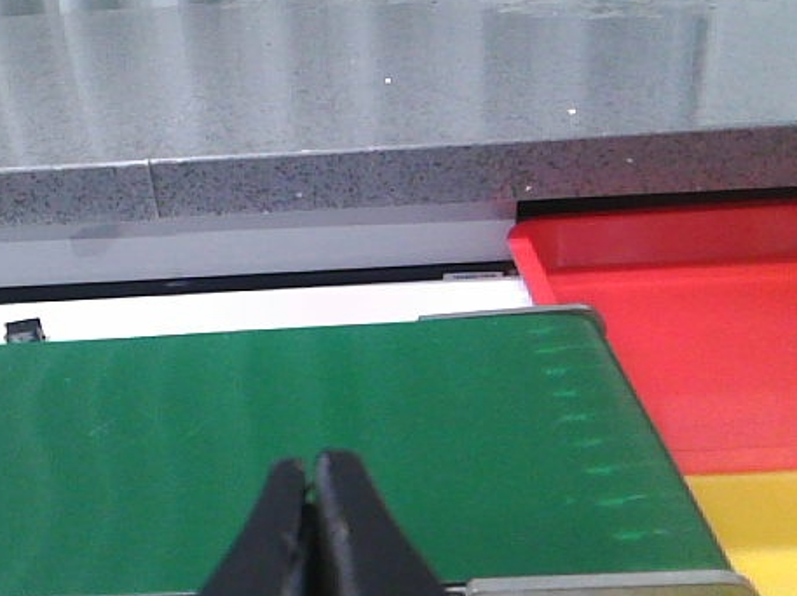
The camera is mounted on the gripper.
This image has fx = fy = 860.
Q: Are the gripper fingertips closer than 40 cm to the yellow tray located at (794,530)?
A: yes
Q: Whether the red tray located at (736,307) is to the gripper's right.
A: yes
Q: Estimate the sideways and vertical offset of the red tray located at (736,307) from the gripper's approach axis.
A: 23.8 cm to the right and 11.3 cm down
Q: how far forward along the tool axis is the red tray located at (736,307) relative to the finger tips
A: 36.4 cm
